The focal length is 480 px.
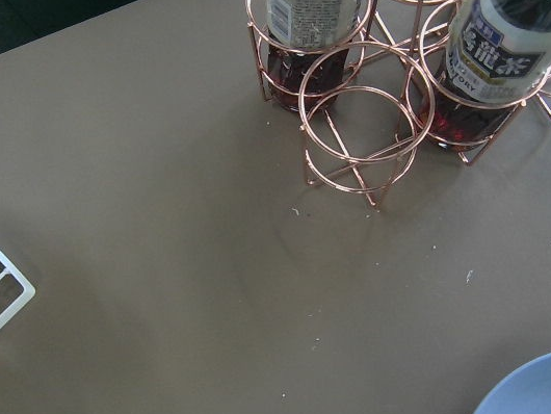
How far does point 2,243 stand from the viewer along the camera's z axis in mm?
421

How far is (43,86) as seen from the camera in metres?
0.462

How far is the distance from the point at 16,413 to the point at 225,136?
277mm

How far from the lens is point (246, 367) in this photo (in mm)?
376

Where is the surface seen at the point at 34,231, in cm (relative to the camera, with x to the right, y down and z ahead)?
(-20.5, 2.1, 42.2)

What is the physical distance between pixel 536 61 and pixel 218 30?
298mm

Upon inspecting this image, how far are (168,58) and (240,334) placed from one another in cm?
26.2

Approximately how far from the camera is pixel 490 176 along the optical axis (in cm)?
40.5

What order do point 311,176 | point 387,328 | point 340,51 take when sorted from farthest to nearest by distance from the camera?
point 311,176, point 387,328, point 340,51

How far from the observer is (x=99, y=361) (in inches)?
15.21

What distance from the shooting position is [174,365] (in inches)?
14.99

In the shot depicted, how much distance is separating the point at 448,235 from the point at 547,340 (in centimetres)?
10.9

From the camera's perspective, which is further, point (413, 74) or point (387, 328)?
point (413, 74)

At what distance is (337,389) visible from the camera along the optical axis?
366mm

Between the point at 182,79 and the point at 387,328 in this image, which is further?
the point at 182,79

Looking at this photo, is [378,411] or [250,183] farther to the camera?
[250,183]

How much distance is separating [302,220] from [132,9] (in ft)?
0.885

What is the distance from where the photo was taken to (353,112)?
43.1 centimetres

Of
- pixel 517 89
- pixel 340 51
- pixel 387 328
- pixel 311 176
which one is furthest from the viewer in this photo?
pixel 311 176

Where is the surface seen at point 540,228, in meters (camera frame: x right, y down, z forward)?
(0.218, 0.018, 0.389)

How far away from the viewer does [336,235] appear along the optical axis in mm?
401

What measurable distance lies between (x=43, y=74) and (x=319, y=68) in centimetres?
27.5

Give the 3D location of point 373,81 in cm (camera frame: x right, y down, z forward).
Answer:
(8.9, -11.4, 43.8)
